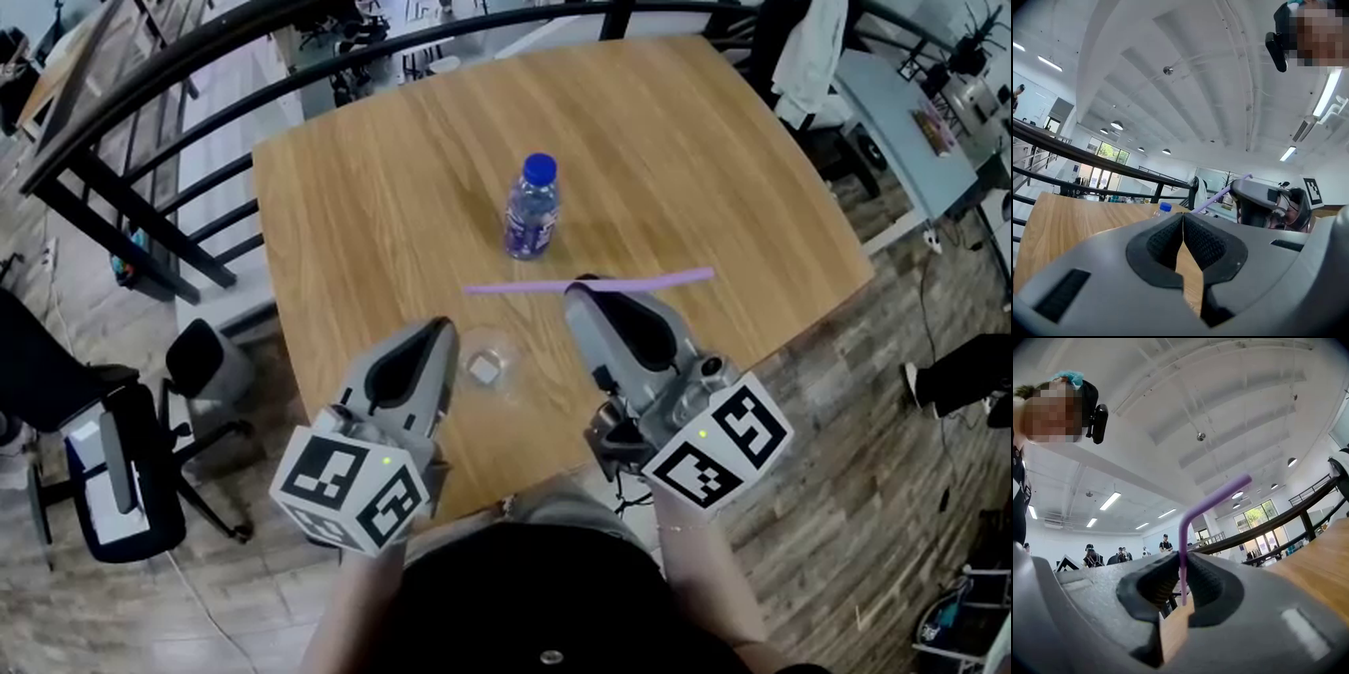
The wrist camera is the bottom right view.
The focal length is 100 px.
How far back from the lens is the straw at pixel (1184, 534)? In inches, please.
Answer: roughly 3.8 in
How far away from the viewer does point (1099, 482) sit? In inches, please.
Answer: roughly 110.6 in
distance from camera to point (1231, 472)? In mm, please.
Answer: roughly 4449 mm
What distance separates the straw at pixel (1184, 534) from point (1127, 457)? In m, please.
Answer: roughly 1.658 m
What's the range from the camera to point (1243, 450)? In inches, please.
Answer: roughly 135.8 in
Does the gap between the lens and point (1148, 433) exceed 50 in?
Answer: yes
